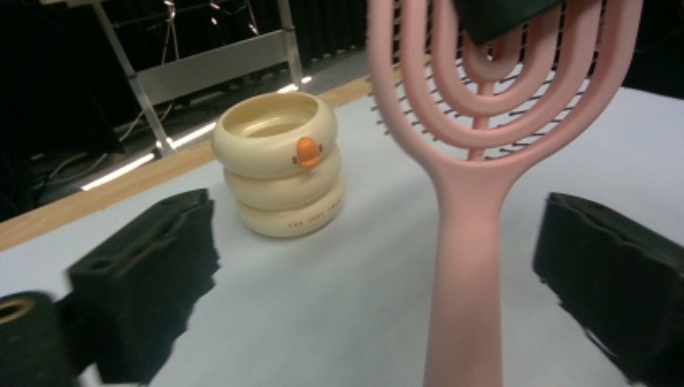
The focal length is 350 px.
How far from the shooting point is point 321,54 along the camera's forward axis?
228.3cm

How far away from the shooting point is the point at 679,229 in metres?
0.274

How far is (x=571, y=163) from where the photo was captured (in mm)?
349

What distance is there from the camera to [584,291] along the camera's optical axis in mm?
76

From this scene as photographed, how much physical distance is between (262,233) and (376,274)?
0.351 ft

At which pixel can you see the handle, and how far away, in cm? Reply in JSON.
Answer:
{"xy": [470, 266], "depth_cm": 11.5}

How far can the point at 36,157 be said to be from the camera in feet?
5.713

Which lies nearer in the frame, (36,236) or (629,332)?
(629,332)

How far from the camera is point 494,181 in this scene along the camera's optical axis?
0.368ft

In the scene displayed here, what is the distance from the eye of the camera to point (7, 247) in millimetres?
366

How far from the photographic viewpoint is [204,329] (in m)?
0.249

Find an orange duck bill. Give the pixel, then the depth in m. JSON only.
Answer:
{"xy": [308, 152], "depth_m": 0.255}

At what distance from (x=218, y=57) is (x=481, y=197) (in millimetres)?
1806

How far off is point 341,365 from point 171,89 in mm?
1706

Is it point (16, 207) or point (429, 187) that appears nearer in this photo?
point (429, 187)

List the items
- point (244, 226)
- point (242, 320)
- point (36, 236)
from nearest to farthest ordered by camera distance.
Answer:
1. point (242, 320)
2. point (244, 226)
3. point (36, 236)

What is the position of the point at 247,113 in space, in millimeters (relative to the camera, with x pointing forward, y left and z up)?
(312, 84, 72)

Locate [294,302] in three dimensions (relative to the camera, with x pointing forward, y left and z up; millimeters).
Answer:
(259, 35, -80)

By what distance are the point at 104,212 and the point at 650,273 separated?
1.436ft
